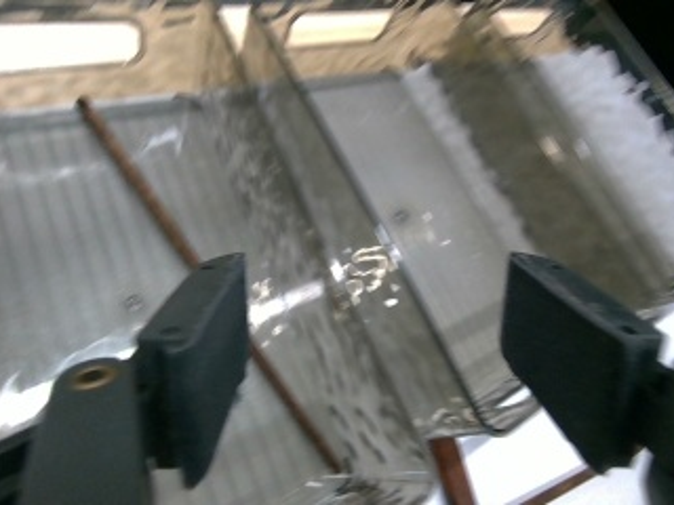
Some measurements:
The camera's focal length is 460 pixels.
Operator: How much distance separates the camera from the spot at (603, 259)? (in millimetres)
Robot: 281 millimetres
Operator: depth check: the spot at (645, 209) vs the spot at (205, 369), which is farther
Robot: the spot at (645, 209)
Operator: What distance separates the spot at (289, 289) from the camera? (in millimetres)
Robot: 246 millimetres
